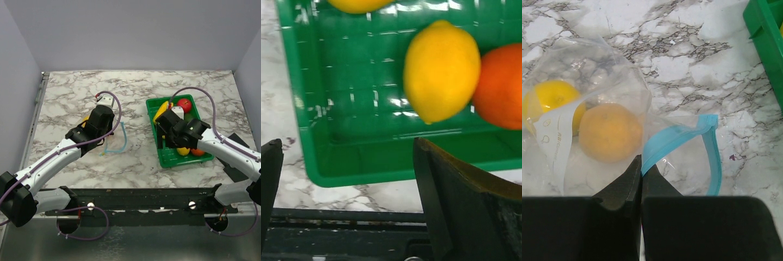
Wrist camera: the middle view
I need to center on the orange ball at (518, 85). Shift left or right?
right

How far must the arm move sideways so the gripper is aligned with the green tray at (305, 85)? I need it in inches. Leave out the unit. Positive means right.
-1.5

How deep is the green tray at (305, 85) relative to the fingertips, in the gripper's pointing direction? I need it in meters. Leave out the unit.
0.071

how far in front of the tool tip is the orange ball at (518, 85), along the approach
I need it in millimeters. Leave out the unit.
60

